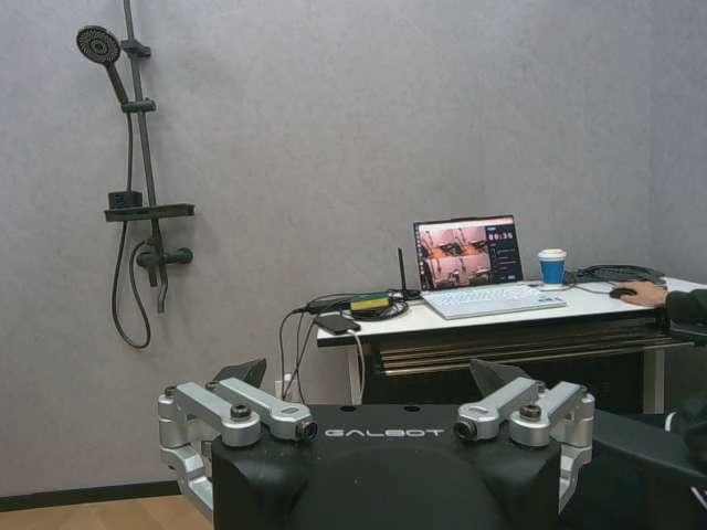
Say the depth of the spot at pixel <555, 261>. [m] Answer: 1.41 metres
Say the depth of the spot at pixel <222, 80>. [m] Answer: 1.50 metres
Say the depth of the spot at pixel <229, 337>. [m] Answer: 1.61 metres
Say the depth of the spot at pixel <312, 247>. [m] Answer: 1.58 metres
Say the depth of the spot at pixel <285, 154>. [m] Answer: 1.54 metres
